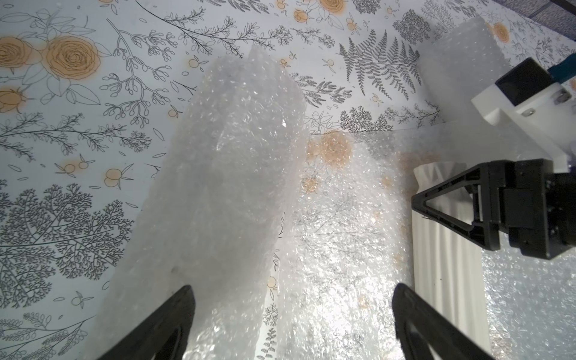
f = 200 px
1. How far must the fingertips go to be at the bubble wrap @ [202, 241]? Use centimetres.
That's about 5.7 centimetres.
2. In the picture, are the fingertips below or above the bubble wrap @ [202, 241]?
In the picture, the fingertips are below the bubble wrap @ [202, 241].
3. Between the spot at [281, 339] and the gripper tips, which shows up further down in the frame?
In the frame, the spot at [281, 339] appears further down.
